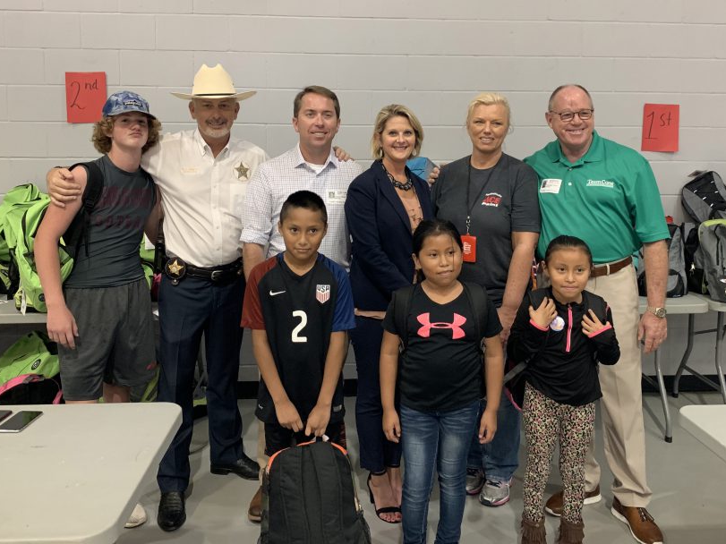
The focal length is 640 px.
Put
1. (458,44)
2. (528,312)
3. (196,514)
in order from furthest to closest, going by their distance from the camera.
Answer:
(458,44) > (196,514) > (528,312)

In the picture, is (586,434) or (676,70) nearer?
(586,434)

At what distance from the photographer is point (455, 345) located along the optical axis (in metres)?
2.04

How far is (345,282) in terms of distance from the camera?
2182 mm

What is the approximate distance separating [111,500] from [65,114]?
2864 mm

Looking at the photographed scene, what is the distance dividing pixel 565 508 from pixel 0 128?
3.41m

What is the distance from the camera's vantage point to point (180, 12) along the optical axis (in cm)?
351

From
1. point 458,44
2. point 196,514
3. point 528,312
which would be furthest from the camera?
point 458,44

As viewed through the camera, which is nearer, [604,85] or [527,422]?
[527,422]

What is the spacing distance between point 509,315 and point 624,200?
0.60 metres

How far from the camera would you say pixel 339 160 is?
2.57 metres

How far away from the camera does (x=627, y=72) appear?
367 cm

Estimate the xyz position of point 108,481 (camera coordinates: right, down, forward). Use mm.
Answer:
(-533, 441, 1370)

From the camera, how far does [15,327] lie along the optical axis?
12.2ft

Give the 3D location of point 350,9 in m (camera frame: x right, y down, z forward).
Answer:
(-0.07, -1.45, 3.56)

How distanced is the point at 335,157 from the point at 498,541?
1592mm

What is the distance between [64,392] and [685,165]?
3.47 metres

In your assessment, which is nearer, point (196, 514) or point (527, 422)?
point (527, 422)

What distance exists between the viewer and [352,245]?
244 centimetres

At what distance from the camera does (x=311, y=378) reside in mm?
2160

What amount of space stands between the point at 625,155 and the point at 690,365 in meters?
2.18

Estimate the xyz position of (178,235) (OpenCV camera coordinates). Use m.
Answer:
(-0.72, -0.14, 2.54)

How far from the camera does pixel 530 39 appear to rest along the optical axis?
3616 millimetres
